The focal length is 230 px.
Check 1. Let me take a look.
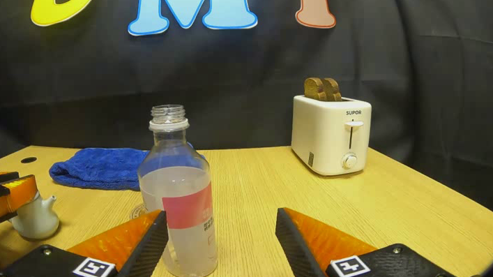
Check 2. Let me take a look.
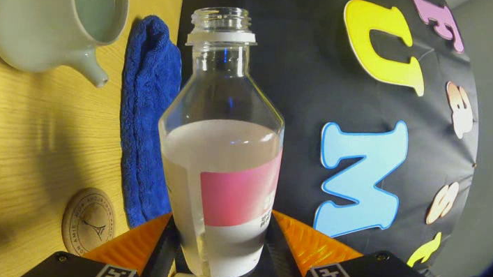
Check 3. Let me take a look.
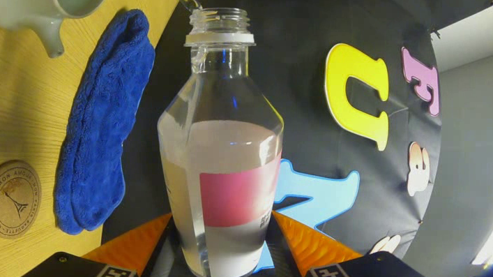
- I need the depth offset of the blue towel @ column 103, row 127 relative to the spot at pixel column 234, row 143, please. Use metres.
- About 0.162 meters further away.
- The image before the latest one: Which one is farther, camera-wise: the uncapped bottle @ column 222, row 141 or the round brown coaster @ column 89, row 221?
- I think the round brown coaster.
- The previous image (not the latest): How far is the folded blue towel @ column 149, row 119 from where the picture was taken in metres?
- Close to 0.259 meters.
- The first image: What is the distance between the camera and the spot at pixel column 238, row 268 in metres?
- Maybe 0.200 meters.
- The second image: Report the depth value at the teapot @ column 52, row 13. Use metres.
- The teapot @ column 52, row 13 sits about 0.049 meters away.
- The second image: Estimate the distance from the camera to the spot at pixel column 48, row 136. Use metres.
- Looks like 0.114 meters.
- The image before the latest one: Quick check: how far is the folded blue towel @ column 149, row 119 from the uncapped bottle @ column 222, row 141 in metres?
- Best guess: 0.212 meters.
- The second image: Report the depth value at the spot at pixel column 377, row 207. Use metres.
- Around 0.520 meters.
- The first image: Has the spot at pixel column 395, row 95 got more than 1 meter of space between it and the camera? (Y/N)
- N.
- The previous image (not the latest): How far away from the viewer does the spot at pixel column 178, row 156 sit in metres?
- 0.085 meters or so.
